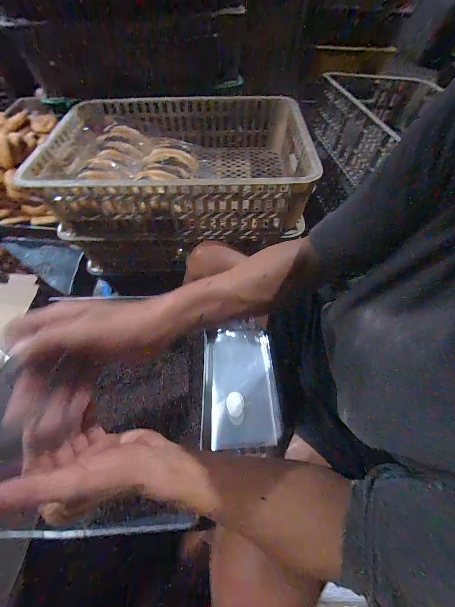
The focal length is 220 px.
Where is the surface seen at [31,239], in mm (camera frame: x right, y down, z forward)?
(-928, -303, 1041)

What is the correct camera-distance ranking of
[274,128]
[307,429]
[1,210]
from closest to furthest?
[307,429], [274,128], [1,210]

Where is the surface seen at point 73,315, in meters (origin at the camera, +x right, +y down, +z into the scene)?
(-0.124, 0.010, 0.177)

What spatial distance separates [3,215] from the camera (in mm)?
1063

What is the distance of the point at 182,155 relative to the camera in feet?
1.924

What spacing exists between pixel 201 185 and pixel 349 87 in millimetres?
718

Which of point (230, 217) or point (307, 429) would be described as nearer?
point (307, 429)

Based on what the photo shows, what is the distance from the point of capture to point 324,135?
756 millimetres

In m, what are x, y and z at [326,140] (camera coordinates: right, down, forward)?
(0.338, -0.556, 0.751)

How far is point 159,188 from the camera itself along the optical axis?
1.371ft

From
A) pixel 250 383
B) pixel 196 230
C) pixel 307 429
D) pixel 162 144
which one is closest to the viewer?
pixel 307 429

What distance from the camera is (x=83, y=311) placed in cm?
17.8

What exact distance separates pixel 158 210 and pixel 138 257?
6.60 inches

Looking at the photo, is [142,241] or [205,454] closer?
[205,454]

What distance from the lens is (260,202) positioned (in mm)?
453

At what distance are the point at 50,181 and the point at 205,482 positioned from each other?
21.75 inches

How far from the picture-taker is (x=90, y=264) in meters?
0.630

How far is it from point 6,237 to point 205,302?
4.191ft

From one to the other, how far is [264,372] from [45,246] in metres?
1.210

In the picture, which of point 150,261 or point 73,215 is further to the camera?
point 150,261

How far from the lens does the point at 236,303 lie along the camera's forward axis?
25.7 cm

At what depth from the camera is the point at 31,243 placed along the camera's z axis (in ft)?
3.451

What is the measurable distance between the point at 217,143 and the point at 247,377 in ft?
2.546
